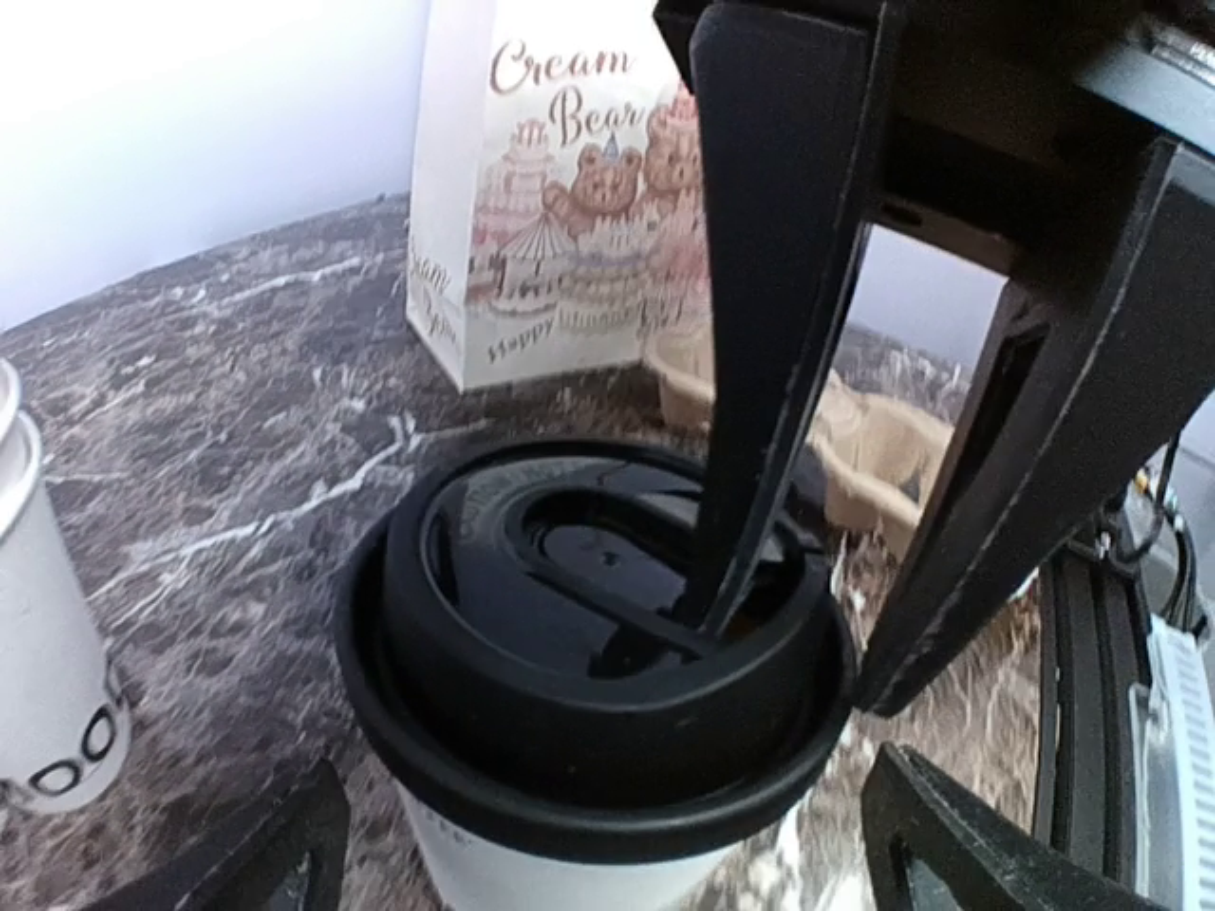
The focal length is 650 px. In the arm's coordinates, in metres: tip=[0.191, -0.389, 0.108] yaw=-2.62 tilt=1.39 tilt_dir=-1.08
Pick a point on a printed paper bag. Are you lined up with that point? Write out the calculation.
Printed paper bag: at (551, 190)
Where the gripper would land if it went straight down: (606, 803)
Gap right in the image ≈ -0.028 m
Gap up in the image ≈ 0.296 m
Image right, in the arm's axes = (cos(yaw), sin(yaw)) = (cos(-2.62), sin(-2.62)) = (-0.867, -0.498)
Image up, in the arm's axes = (-sin(yaw), cos(yaw)) = (0.498, -0.867)
Move = gap right × image right + gap up × image up = -0.028 × (-0.867, -0.498) + 0.296 × (0.498, -0.867) = (0.172, -0.243) m
New position = tip + move = (0.191, -0.389) + (0.172, -0.243) = (0.363, -0.632) m
Length of the move = √(0.172² + (-0.243)²) = 0.298 m
Lined up (within 0.02 m)? 0.298 ≥ 0.02, so no
